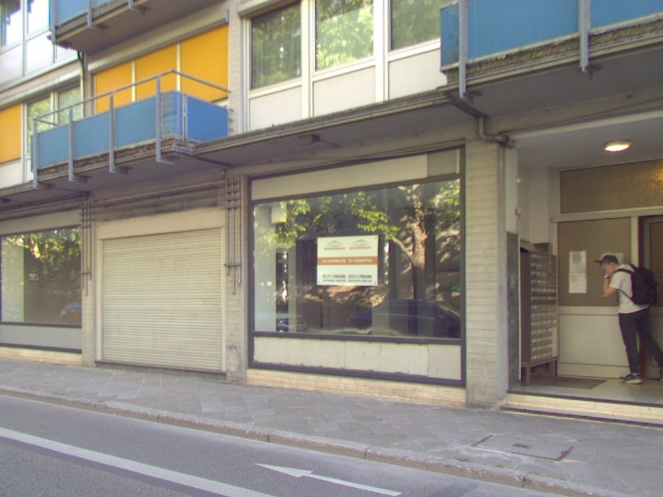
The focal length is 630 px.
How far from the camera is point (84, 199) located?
12.5m

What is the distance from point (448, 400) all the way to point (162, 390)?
4287 millimetres

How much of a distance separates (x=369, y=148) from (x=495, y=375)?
3421mm

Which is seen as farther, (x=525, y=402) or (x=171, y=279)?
(x=171, y=279)

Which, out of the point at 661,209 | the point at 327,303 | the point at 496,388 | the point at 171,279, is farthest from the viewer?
the point at 327,303

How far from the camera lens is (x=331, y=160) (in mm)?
9586

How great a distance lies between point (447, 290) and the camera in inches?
697

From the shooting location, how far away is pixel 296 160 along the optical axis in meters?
9.85

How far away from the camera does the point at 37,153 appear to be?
11288 millimetres

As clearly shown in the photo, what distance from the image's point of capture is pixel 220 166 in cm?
1055

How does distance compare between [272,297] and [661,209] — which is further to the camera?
[272,297]

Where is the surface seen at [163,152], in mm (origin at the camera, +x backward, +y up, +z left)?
(-9514, 1444, 2571)

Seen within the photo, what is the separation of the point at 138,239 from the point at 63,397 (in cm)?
358

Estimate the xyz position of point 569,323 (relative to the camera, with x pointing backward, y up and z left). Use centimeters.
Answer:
(-1021, -111, -347)

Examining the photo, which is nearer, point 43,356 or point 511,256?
point 511,256

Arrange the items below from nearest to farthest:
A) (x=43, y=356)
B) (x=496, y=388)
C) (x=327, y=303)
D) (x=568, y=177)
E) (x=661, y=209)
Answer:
(x=496, y=388), (x=661, y=209), (x=568, y=177), (x=43, y=356), (x=327, y=303)

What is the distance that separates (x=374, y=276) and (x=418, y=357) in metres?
1.27

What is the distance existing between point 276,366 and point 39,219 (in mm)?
7238

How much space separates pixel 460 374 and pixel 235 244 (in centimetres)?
408

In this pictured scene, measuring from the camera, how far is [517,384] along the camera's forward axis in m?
8.58

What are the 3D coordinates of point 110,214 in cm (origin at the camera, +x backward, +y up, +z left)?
(-1226, 68, 443)

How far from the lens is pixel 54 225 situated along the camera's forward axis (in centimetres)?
1330

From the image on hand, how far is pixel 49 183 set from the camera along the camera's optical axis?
445 inches
